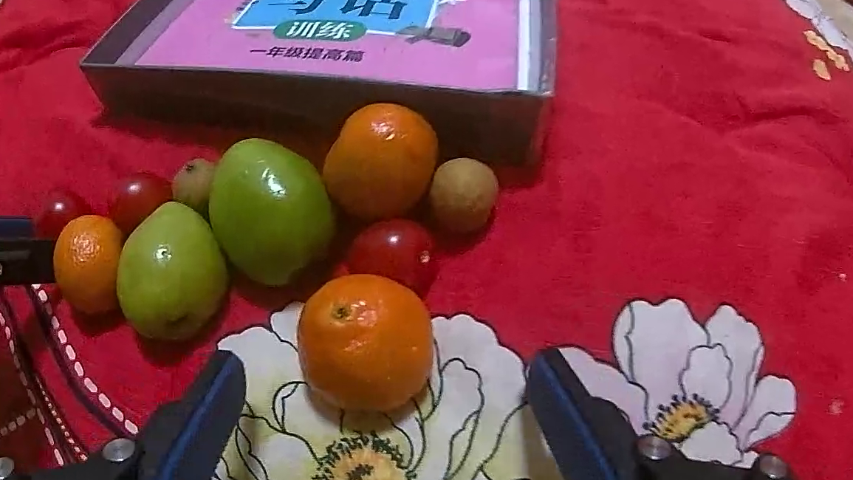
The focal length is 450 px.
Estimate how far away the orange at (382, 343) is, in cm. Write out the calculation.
Actual size ~ 3.8 cm
Edges: (297, 343), (433, 343)
Size in pixels = 433 - 297 = 136 px
Distance = focal length * actual size / size in pixels = 450 * 3.8 / 136 = 12.6 cm
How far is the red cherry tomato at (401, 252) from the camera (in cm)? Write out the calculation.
Actual size ~ 2.9 cm
Edges: (355, 237), (436, 265)
Size in pixels = sqrt((436 - 355)**2 + (265 - 237)**2) = 86 px
Distance = focal length * actual size / size in pixels = 450 * 2.9 / 86 = 15.2 cm
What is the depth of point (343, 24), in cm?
22.5
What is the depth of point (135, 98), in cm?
19.3
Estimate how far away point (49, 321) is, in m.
0.15
